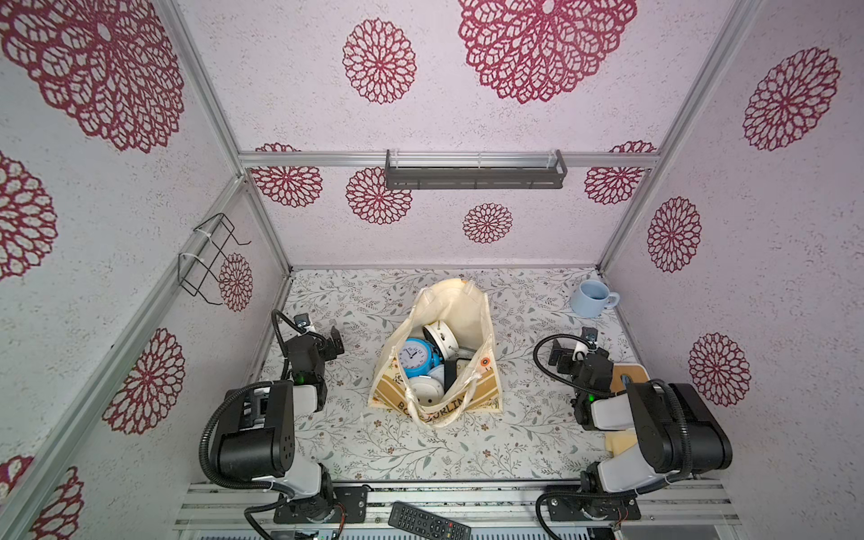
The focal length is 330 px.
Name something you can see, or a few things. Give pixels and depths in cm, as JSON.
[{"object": "black remote control", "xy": [402, 515], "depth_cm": 72.3}]
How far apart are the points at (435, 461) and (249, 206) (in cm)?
91.6
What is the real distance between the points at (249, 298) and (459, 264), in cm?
72.3
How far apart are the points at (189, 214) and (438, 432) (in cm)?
79.8
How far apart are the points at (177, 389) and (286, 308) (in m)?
0.41
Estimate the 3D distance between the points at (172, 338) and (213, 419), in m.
0.42
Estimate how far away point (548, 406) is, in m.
0.91
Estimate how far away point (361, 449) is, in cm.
83.7
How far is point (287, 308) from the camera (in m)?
1.11
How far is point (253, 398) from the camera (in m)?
0.52
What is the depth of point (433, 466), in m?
0.81
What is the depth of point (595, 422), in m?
0.68
